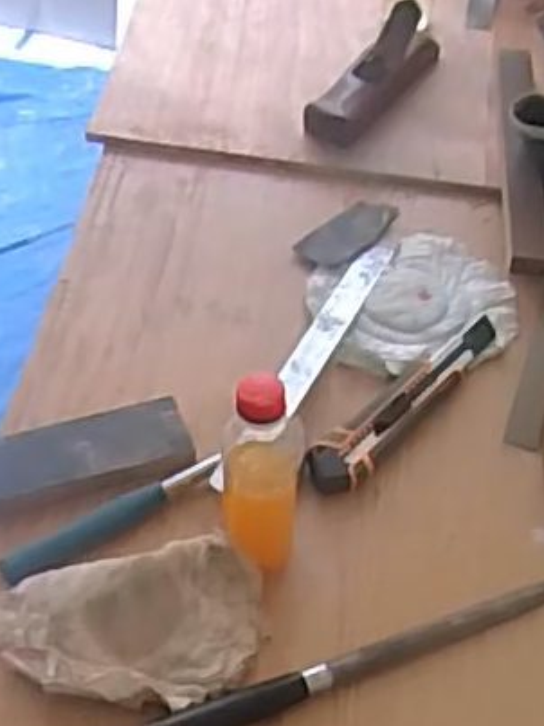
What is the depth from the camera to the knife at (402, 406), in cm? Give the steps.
Edge pixels: (310, 485), (497, 340)
Actual span parallel to the image plane ≈ 19.0 cm
Span in the image = √((497 − 310)² + (485 − 340)²) = 237 px
Focal length ≈ 1080 px
Distance from the camera = focal length × actual span ÷ span in the image = 1080 × 19.0 ÷ 237 = 86.6 cm
